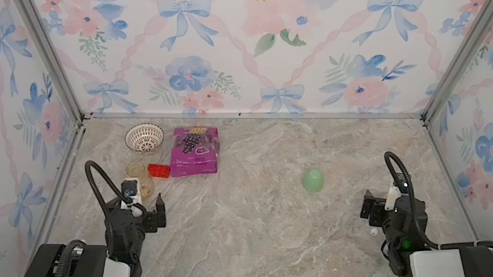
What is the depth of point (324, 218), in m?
1.00
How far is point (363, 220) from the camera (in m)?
0.99
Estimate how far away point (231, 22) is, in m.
1.02
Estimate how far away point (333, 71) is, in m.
1.15
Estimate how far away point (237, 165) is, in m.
1.11
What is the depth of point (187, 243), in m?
0.95
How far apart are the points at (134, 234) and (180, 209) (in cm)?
27.1
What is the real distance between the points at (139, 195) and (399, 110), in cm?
94.1
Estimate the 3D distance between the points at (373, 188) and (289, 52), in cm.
46.8
